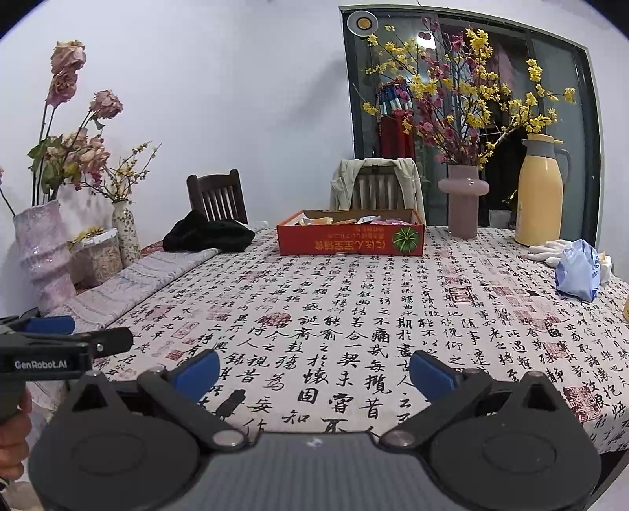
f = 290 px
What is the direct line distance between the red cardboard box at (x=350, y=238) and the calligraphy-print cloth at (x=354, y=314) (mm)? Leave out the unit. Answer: 267
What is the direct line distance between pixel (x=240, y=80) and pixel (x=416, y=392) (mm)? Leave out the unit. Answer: 1839
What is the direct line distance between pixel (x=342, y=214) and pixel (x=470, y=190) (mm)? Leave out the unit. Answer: 369
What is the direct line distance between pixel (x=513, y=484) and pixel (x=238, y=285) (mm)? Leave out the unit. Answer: 523
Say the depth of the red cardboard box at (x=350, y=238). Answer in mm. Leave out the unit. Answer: 620
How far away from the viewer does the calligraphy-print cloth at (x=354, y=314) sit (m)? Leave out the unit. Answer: 0.394
